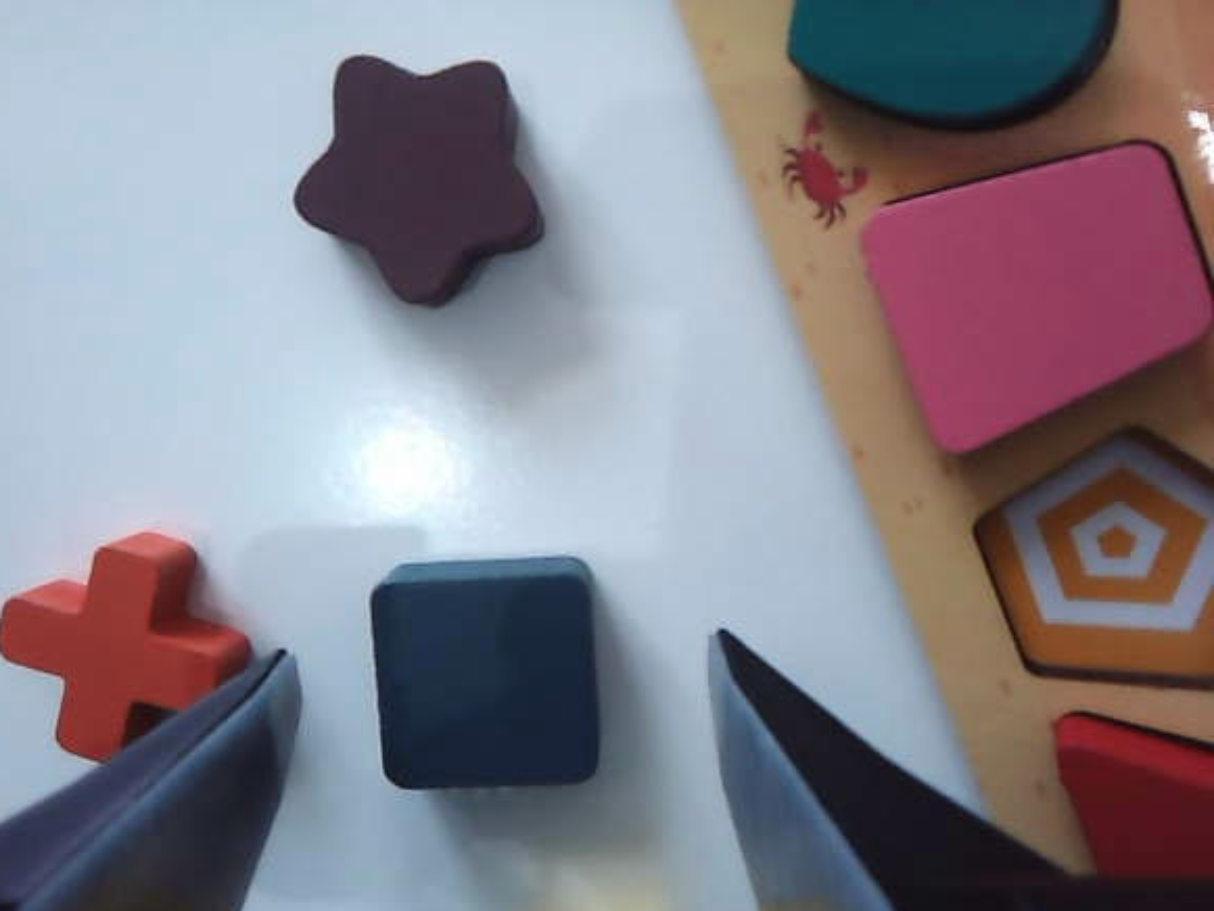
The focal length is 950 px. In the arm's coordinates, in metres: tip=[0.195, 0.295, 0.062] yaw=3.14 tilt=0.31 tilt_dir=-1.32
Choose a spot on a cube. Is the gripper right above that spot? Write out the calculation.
Cube: pixel (483, 642)
Where the gripper would land: (501, 663)
Gap right in the picture ~ -0.002 m
Gap up in the picture ~ 0.003 m
Picture right, in the arm's axes = (cos(yaw), sin(yaw)) = (cos(3.14), sin(3.14)) = (-1.000, 0.002)
Picture up, in the arm's axes = (-sin(yaw), cos(yaw)) = (-0.002, -1.000)
Move = gap right * picture right + gap up * picture up = -0.002 * (-1.000, 0.002) + 0.003 * (-0.002, -1.000) = (0.002, -0.003) m
Target = tip + move = (0.195, 0.295) + (0.002, -0.003) = (0.197, 0.292) m
Distance to move = sqrt(0.002**2 + (-0.003)**2) = 0.004 m
Lined up (within 0.02 m)? 0.004 < 0.02, so yes
